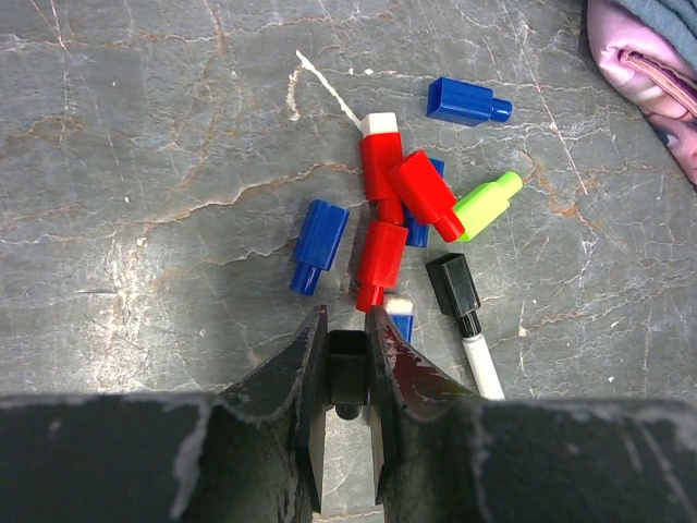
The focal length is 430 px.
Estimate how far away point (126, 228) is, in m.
0.139
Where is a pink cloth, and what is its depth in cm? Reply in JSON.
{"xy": [643, 65], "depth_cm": 18.5}
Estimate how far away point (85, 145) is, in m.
0.134
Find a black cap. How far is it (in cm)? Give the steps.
Pixel: (449, 271)
Opposite edges: (443, 256), (471, 335)
Apparent size = √((471 - 443)² + (335 - 256)²) = 84 px
Real size ≈ 3.4 cm
Distance = focal length · real size / apparent size = 430 · 3.4 / 84 = 17.4 cm
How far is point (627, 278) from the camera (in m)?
0.208
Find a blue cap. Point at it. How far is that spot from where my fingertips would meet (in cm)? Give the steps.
Where the fingertips would meet: pixel (348, 316), depth ≈ 14.9 cm
Blue cap: pixel (325, 220), depth ≈ 14.8 cm
Forward = object depth - fingertip depth = 14.8 - 14.9 = -0.1 cm
Right of the fingertips ≈ -0.8 cm
Down from the fingertips ≈ -3.3 cm
Total distance = √(forward² + right² + down²) = √((-0.1)² + (-0.8)² + (-3.3)²) = 3.4 cm
